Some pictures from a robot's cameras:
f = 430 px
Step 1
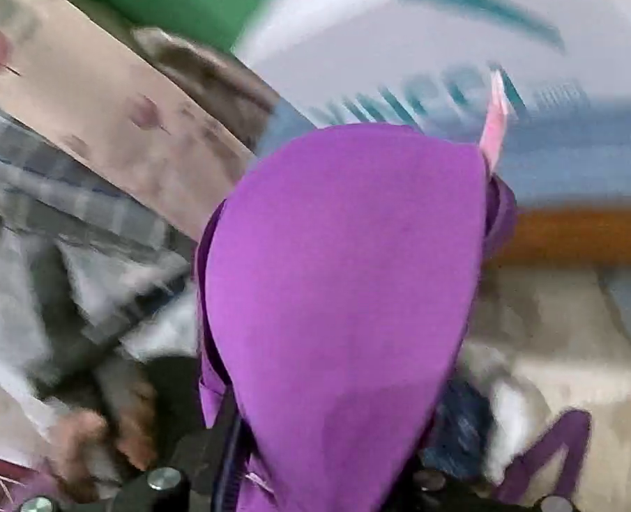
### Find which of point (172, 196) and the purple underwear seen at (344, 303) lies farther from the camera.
point (172, 196)

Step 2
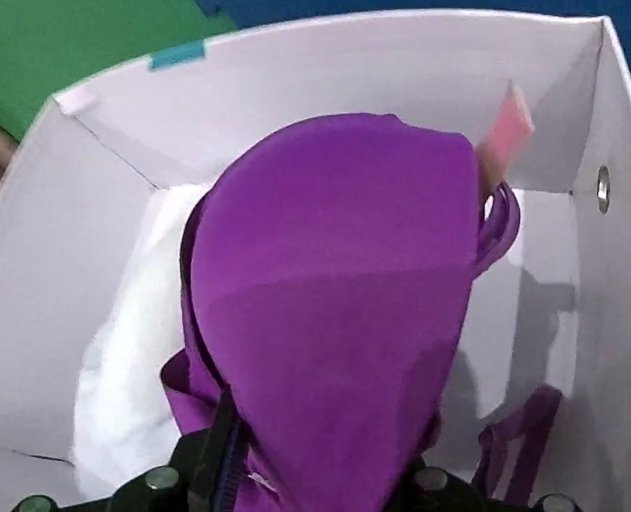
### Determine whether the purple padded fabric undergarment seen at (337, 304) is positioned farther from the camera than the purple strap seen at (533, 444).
no

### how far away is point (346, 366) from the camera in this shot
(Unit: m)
0.093

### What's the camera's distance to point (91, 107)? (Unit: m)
0.235

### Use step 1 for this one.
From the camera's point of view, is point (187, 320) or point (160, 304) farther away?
point (187, 320)

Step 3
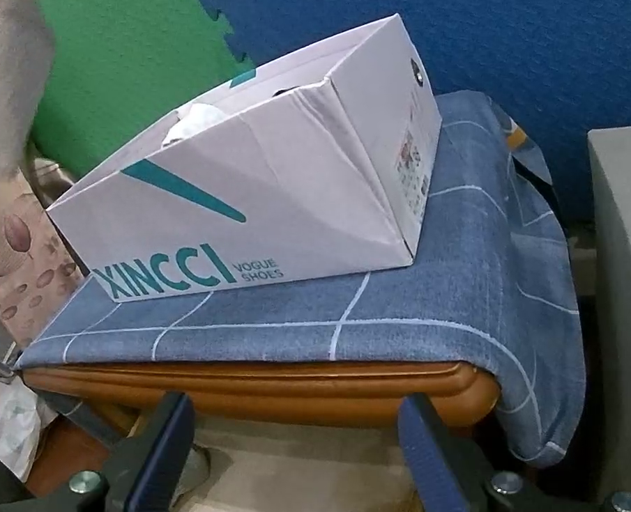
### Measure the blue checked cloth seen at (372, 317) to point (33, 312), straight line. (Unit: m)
0.883

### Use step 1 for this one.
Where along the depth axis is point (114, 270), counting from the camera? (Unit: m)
1.208

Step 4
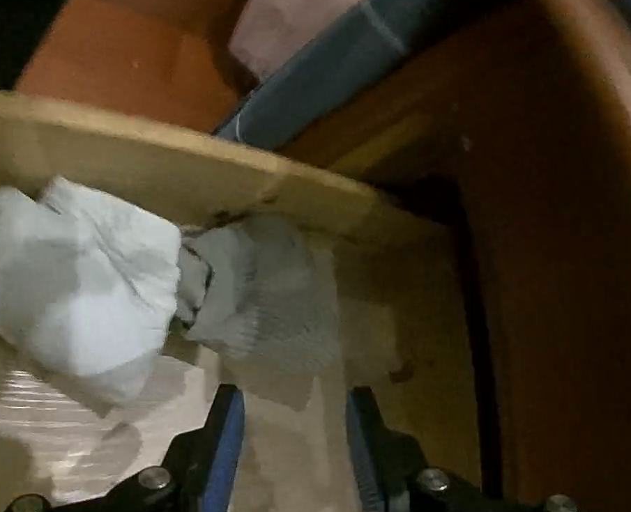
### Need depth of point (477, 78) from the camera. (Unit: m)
0.175

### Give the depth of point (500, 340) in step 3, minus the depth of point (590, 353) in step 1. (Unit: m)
-0.160

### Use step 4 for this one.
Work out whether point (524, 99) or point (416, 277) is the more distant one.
point (416, 277)

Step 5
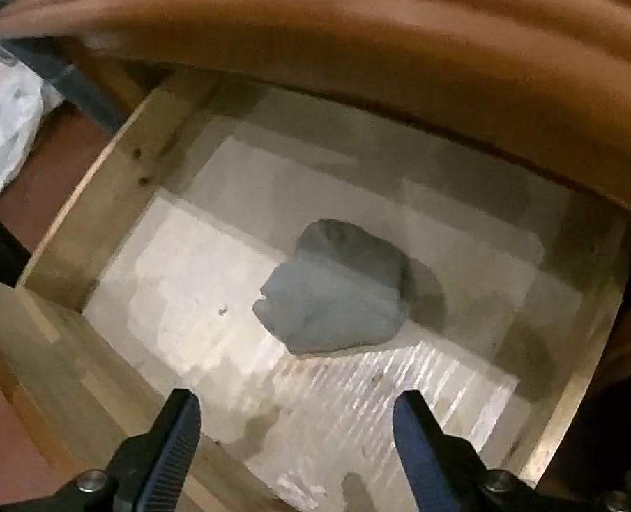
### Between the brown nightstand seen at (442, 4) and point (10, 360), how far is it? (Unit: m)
0.246

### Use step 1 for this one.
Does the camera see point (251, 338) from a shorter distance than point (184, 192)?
yes

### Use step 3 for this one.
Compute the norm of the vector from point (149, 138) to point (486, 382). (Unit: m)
0.435

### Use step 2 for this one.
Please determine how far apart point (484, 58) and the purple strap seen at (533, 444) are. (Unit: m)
0.163

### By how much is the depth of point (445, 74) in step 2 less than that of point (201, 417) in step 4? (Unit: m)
0.046

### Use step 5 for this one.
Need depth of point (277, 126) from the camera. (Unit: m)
0.383

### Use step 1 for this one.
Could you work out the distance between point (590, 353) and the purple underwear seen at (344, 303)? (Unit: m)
0.375

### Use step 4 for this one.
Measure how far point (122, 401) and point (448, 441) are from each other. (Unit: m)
0.209

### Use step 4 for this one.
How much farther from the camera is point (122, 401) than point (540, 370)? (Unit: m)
0.037

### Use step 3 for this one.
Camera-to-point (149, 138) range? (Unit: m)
0.459

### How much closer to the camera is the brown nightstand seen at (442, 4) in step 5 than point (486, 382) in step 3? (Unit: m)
0.106

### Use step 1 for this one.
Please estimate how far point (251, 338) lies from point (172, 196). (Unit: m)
0.853

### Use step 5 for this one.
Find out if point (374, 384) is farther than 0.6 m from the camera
no

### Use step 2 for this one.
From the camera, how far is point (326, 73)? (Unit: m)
0.179

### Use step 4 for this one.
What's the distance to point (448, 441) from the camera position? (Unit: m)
0.263

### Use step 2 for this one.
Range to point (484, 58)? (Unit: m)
0.149

